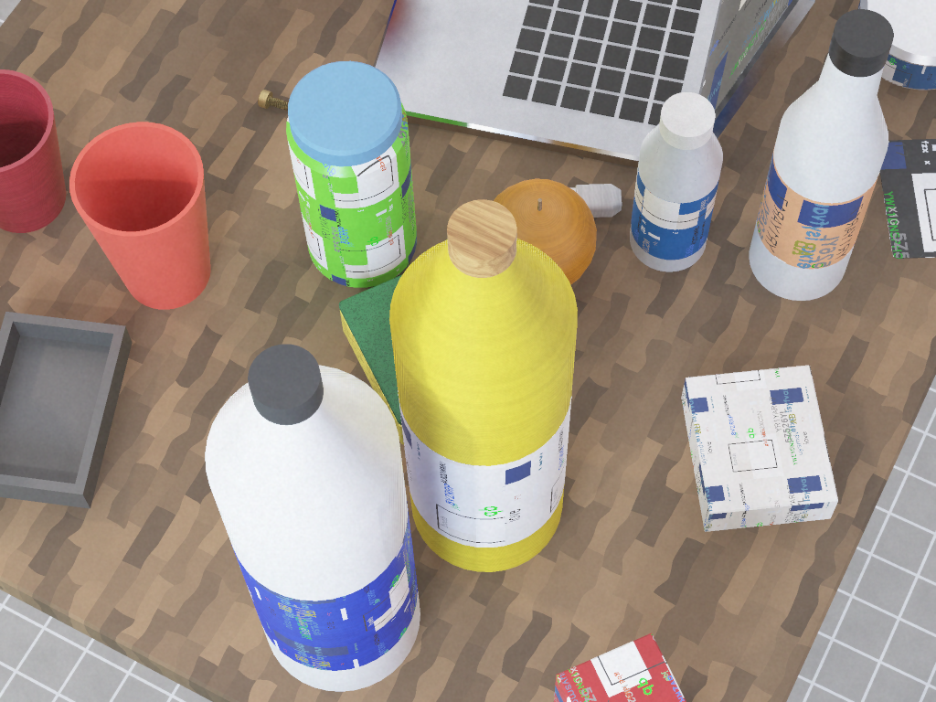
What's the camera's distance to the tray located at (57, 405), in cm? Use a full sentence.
The camera sees the tray located at (57, 405) at a depth of 109.1 centimetres.
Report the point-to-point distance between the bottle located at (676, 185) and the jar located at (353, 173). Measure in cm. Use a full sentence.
The 3D distance between the bottle located at (676, 185) and the jar located at (353, 173) comes to 18.5 centimetres.
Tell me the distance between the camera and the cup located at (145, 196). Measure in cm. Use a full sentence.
The distance between the lens and the cup located at (145, 196) is 110.6 centimetres.
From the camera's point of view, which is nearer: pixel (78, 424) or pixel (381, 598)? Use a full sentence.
Between pixel (78, 424) and pixel (381, 598), the one closer to the camera is pixel (381, 598).
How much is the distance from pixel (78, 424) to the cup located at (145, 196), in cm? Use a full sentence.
Measured in 3D, the distance from pixel (78, 424) to the cup located at (145, 196) is 14.3 centimetres.
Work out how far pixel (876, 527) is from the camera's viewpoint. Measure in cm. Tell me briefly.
Pixel (876, 527) lies at roughly 188.8 centimetres from the camera.
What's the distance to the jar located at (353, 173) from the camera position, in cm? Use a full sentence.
The distance from the camera to the jar located at (353, 173) is 100.6 centimetres.
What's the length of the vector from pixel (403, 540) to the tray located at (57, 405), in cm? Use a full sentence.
The real-world distance between pixel (403, 540) and the tray located at (57, 405) is approximately 30.0 centimetres.
